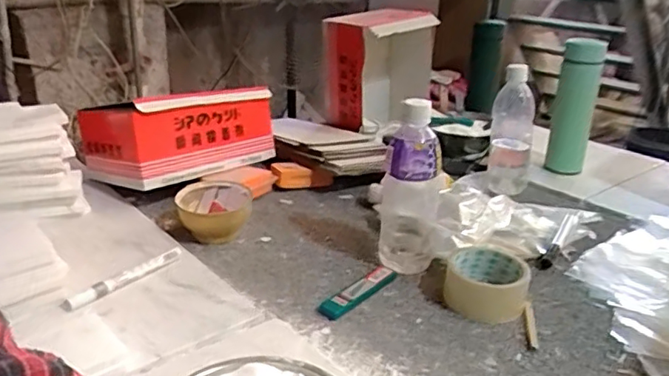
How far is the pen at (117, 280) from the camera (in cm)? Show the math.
Opposite edges: (61, 308), (180, 250)
Actual span parallel to the image plane ~ 14.9 cm
Apparent span = sqrt((180 - 61)**2 + (308 - 250)**2) = 132 px
Focal length ~ 570 px
Distance = focal length * actual span / apparent span = 570 * 14.9 / 132 = 64.3 cm
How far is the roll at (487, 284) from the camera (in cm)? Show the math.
Opposite edges: (442, 285), (530, 285)
Actual span parallel to the image plane ~ 9.9 cm
Apparent span = 530 - 442 = 88 px
Distance = focal length * actual span / apparent span = 570 * 9.9 / 88 = 64.1 cm
